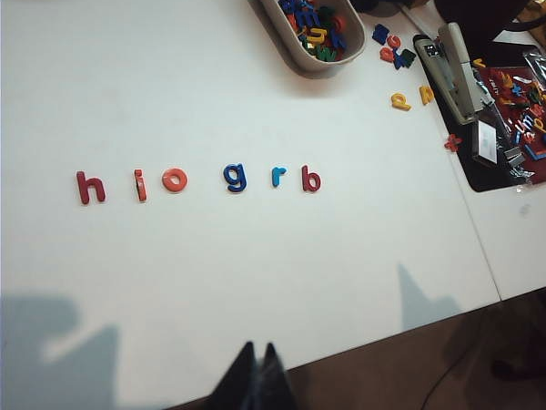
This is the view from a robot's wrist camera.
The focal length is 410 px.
gripper tip distance to the red letter @ x=84, y=182: 360 millimeters
